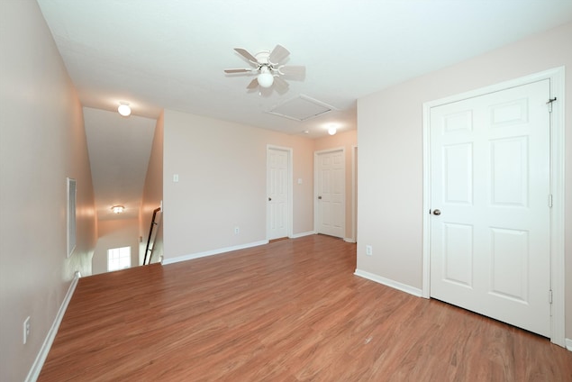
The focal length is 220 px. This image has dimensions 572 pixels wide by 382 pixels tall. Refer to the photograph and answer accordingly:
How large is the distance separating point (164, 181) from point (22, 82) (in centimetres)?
232

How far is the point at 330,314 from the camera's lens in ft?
7.04

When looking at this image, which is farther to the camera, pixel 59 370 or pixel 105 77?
pixel 105 77

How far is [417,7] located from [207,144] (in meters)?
3.45

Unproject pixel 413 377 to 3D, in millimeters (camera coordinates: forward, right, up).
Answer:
(1452, 846, -1229)

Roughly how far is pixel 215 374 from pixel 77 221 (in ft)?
9.44

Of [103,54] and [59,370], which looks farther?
[103,54]

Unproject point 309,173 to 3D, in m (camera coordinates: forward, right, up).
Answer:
(5.72, 0.61, 0.46)

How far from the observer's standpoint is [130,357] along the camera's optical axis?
63.7 inches

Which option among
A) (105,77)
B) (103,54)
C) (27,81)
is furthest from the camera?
(105,77)

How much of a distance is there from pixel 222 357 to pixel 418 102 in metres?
3.11

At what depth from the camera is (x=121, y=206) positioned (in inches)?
236

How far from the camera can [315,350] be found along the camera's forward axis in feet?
5.53

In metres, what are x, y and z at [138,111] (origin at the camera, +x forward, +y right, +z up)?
(3.65, -2.45, 1.33)

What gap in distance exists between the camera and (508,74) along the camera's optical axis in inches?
76.8

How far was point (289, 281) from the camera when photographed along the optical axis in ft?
9.52

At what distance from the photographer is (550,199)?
5.78 feet

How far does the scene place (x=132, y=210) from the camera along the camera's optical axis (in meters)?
6.32

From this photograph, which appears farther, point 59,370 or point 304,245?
point 304,245

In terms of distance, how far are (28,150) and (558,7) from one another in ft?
12.3

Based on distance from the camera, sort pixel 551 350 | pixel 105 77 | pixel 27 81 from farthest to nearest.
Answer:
1. pixel 105 77
2. pixel 551 350
3. pixel 27 81

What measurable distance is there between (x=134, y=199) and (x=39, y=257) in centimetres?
496

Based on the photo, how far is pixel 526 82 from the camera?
1869mm
